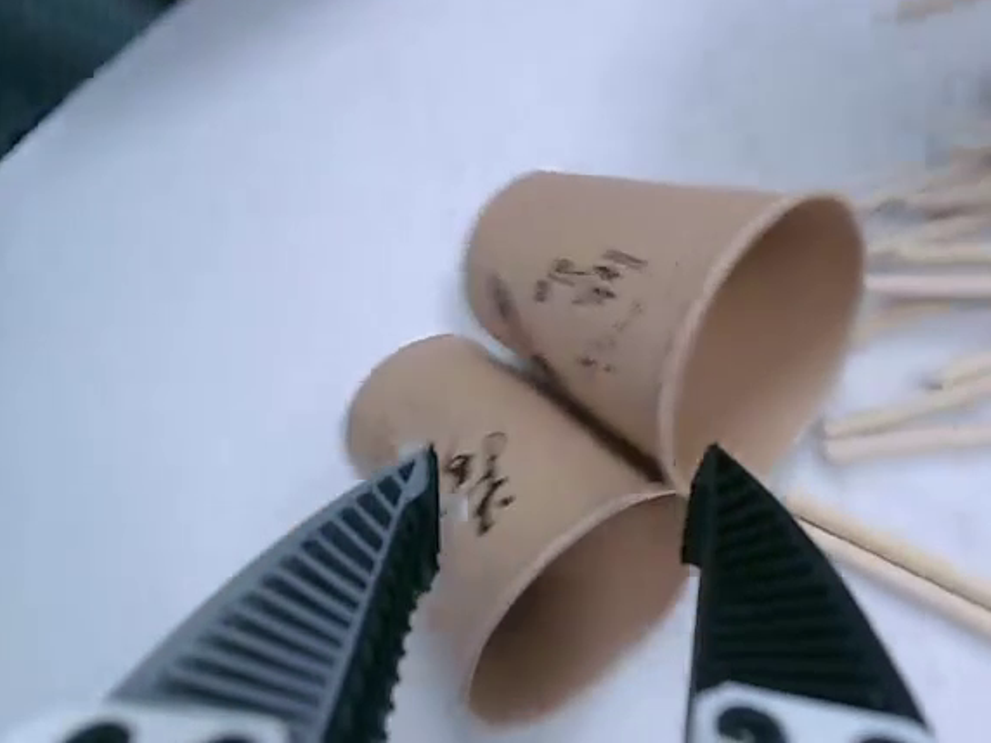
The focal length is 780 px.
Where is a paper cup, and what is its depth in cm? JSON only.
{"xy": [686, 310], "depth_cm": 14.9}
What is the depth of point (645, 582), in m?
0.200
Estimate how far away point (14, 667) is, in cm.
37.0
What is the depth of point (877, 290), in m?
0.210
